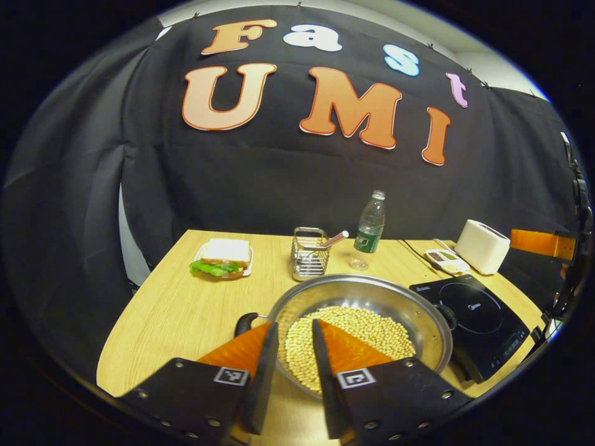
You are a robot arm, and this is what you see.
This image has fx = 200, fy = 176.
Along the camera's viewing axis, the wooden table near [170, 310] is 26.1 cm out.
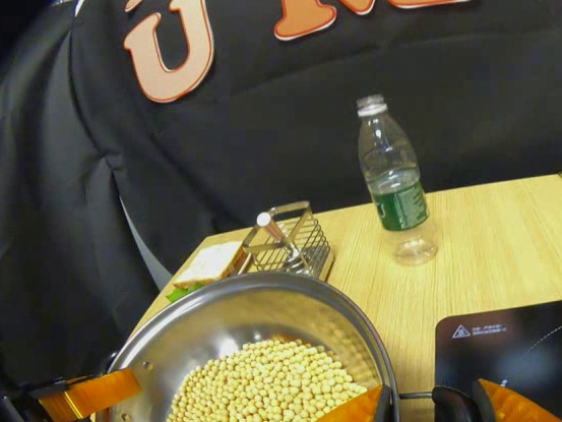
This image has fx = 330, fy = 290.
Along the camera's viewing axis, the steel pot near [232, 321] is 27.9 cm out.
